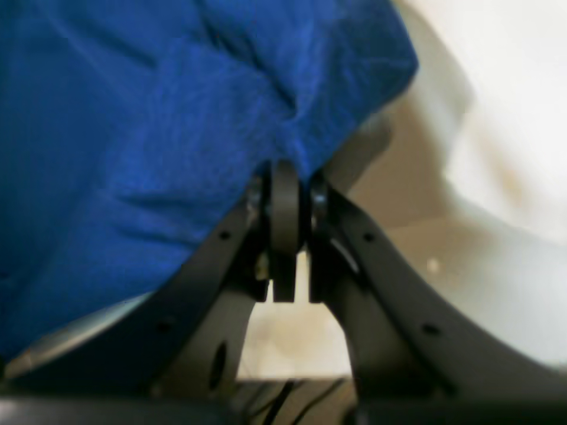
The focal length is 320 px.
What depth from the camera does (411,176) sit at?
0.472 feet

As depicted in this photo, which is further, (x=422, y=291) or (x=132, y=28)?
(x=132, y=28)

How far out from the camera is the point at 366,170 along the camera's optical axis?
0.154 meters

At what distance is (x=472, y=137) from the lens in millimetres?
127

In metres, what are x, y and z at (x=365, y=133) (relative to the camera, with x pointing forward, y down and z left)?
(0.149, -0.037, -0.038)

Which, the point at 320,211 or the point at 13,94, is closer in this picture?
the point at 320,211

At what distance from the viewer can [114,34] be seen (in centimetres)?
20.0

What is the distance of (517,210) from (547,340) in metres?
0.058

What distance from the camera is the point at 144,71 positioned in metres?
0.196

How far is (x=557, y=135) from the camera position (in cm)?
11.3

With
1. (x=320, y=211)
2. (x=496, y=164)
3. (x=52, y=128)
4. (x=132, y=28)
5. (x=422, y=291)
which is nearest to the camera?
(x=422, y=291)

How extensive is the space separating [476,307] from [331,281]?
9.5 cm

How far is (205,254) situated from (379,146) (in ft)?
0.335

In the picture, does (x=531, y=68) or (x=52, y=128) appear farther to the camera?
(x=52, y=128)

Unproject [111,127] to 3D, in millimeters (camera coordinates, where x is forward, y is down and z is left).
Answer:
(226, -59, 118)

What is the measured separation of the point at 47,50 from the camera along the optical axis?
24.2 cm

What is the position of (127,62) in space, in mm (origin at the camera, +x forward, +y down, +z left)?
(202, -92, 96)

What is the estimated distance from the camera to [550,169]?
0.381ft

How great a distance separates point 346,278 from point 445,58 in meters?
0.102

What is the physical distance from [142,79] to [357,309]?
0.192 metres

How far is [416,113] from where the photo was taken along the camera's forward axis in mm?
136

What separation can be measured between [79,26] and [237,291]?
22.6 centimetres

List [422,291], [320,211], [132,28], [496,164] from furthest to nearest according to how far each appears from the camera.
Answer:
[132,28] → [496,164] → [320,211] → [422,291]
